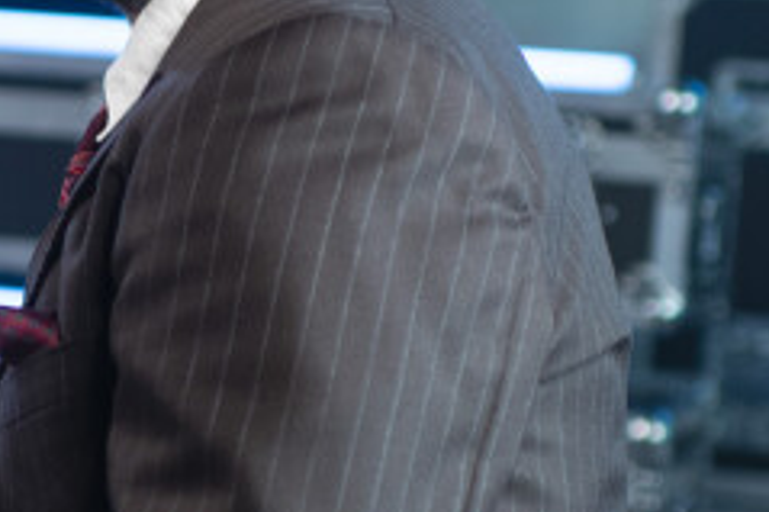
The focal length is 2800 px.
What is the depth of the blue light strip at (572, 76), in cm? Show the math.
Edge pixels: (528, 67), (638, 75)
Physical span ≈ 14.6 cm
Apparent span = √((638 − 528)² + (75 − 67)²) = 110 px
Depth = focal length × physical span / apparent span = 2800 × 14.6 / 110 = 371.6 cm
